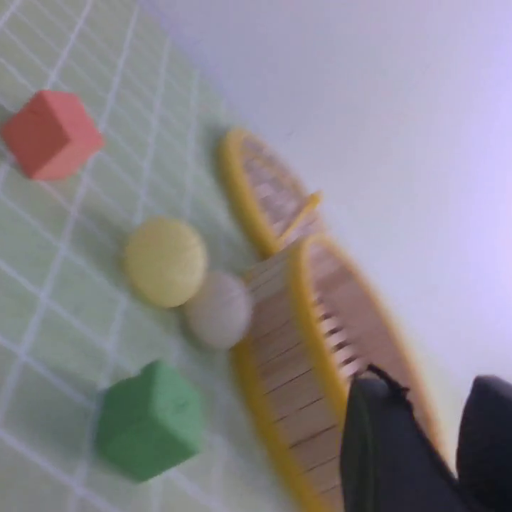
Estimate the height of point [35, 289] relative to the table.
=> 0 millimetres
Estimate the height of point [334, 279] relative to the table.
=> 50 millimetres
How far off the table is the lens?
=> 185 millimetres
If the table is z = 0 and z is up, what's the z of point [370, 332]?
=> 46 millimetres
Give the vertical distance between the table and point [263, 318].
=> 31 millimetres
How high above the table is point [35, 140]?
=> 15 millimetres
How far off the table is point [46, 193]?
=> 0 millimetres
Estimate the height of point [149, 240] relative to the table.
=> 25 millimetres
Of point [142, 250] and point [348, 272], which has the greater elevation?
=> point [348, 272]
